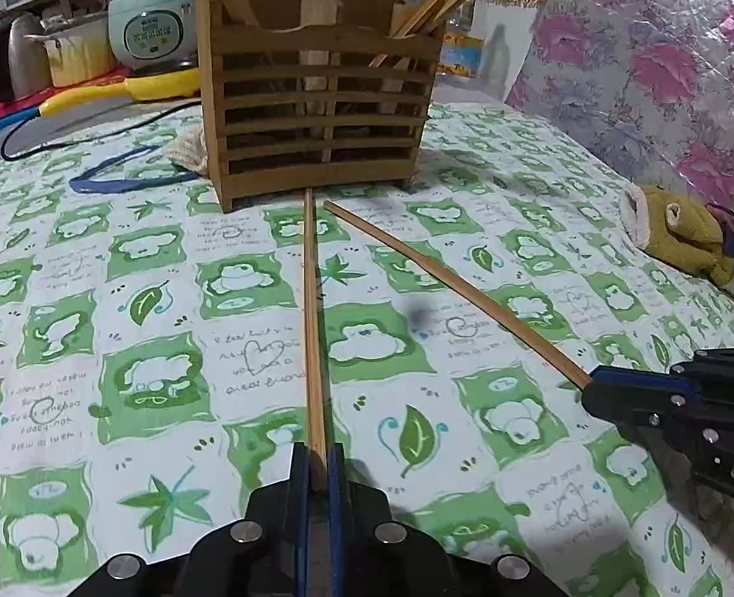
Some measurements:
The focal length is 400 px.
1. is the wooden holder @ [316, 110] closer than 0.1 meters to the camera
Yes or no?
no
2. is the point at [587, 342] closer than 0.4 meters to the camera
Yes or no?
yes
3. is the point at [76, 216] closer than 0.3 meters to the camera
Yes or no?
yes
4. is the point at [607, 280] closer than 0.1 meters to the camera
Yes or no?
no
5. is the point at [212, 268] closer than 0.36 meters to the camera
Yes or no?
yes
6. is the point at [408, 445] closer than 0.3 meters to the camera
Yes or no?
yes
